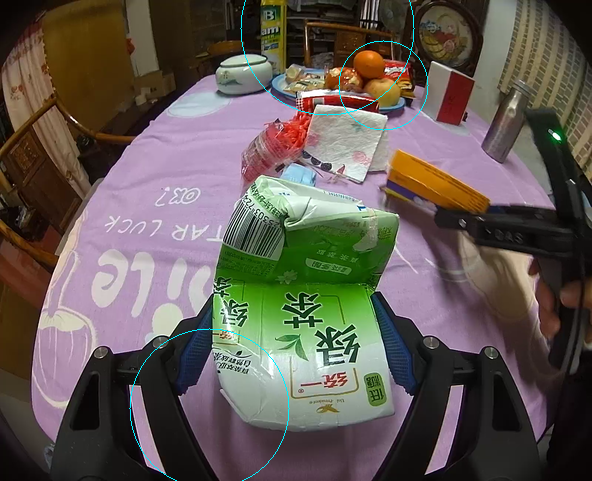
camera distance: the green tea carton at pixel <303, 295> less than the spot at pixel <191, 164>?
Yes.
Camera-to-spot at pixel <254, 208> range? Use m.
0.081 meters.
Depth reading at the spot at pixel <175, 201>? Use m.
0.237 meters.
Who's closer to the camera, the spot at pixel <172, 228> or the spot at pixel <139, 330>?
The spot at pixel <139, 330>.
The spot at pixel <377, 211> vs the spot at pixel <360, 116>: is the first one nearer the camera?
Yes.
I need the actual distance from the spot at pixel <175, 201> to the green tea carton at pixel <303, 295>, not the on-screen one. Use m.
0.207 meters.
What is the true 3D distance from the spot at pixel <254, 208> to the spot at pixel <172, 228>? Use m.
0.176 meters.
